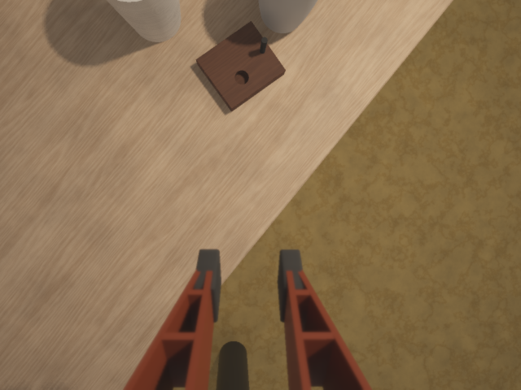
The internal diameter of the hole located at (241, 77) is 0.017 m.
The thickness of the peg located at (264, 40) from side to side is 0.007 m.
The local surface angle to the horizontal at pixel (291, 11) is 86°.
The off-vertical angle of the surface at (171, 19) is 7°.
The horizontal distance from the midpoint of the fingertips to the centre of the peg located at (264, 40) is 0.195 m.
